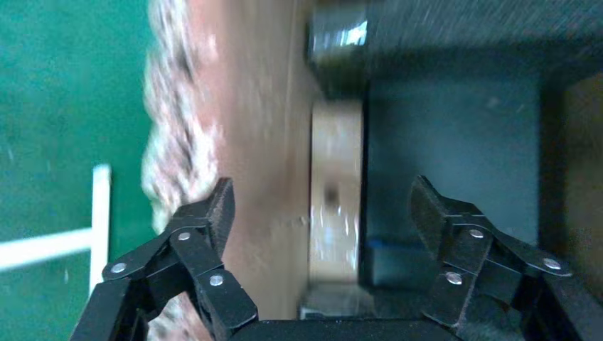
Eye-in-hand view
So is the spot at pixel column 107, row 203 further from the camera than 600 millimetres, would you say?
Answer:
no
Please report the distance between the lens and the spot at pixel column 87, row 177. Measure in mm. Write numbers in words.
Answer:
three hundred eighty millimetres
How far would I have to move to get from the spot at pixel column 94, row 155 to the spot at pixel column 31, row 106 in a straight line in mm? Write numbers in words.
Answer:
ninety-two millimetres
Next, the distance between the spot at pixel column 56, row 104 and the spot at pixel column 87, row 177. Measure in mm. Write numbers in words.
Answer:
ninety-six millimetres
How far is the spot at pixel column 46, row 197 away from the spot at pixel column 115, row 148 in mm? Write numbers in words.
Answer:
ninety-eight millimetres
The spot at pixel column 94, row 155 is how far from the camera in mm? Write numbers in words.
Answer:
three hundred eighty-one millimetres
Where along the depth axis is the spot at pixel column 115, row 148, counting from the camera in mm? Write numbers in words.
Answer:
three hundred eighty-four millimetres
